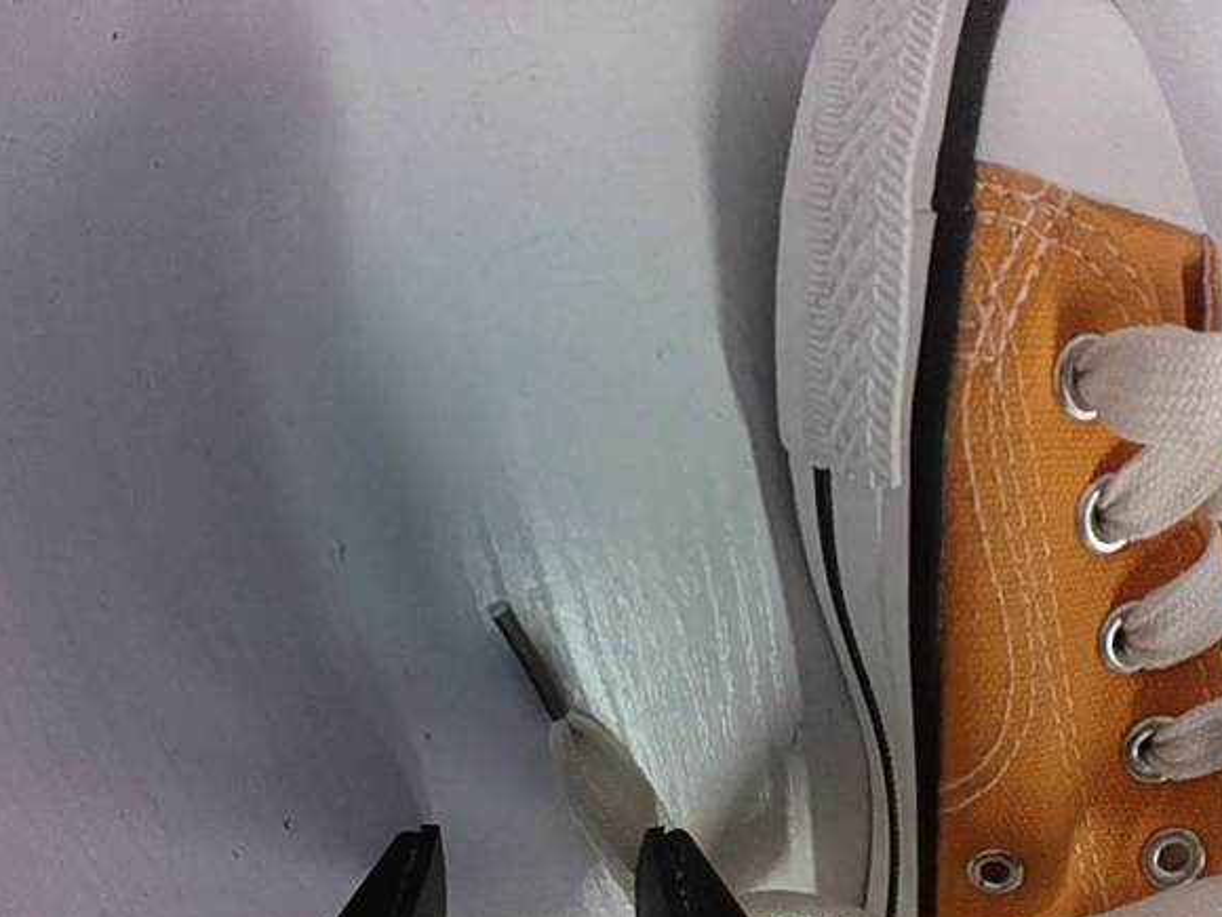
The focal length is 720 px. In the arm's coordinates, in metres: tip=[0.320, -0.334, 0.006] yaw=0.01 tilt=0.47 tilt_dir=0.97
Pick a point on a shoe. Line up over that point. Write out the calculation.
Shoe: pixel (1012, 391)
Spot straight below the gripper: (543, 838)
Error right in the image: about 0.043 m
Error up in the image: about 0.065 m
Image right, in the arm's axes = (cos(yaw), sin(yaw)) = (cos(0.01), sin(0.01)) = (1.000, 0.010)
Image up, in the arm's axes = (-sin(yaw), cos(yaw)) = (-0.010, 1.000)
Move = error right * image right + error up * image up = 0.043 * (1.000, 0.010) + 0.065 * (-0.010, 1.000) = (0.042, 0.065) m
Target = tip + move = (0.320, -0.334) + (0.042, 0.065) = (0.362, -0.269) m
Length of the move = sqrt(0.042^2 + 0.065^2) = 0.077 m
Lined up before moving (within 0.02 m)? 0.077 >= 0.02, so no
